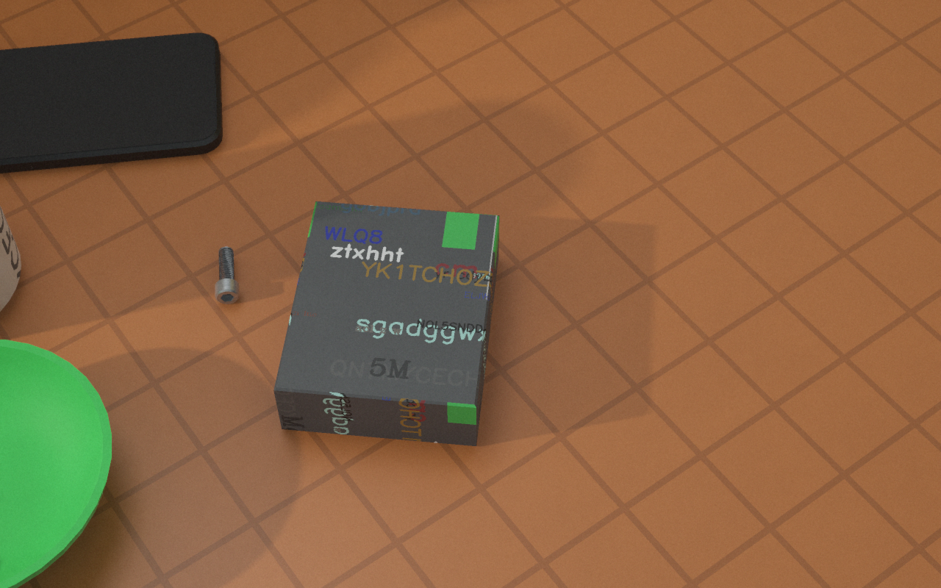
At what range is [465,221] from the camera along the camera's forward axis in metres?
0.544

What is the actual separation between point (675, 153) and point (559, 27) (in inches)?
3.57

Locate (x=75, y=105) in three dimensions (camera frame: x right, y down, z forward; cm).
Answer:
(-16.9, -8.1, 60.8)

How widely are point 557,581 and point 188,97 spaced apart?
268 mm

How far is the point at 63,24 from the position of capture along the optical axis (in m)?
0.651

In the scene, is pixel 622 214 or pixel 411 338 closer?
pixel 411 338

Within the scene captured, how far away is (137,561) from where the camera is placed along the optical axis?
48.9 centimetres

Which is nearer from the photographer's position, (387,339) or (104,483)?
(104,483)

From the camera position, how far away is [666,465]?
51.1 centimetres

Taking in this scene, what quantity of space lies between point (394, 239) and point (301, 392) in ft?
0.244

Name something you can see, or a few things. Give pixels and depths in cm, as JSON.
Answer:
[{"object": "bolt", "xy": [226, 278], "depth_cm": 55.4}]

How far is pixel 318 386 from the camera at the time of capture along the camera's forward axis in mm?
499

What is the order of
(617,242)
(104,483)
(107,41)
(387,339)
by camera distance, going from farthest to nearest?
(107,41) > (617,242) > (387,339) > (104,483)

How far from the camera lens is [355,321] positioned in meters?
0.516

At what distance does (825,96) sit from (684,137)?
0.223ft

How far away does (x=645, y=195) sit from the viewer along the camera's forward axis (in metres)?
0.588

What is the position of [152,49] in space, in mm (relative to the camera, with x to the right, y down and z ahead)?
(-140, -108, 629)

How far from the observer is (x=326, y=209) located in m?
0.548
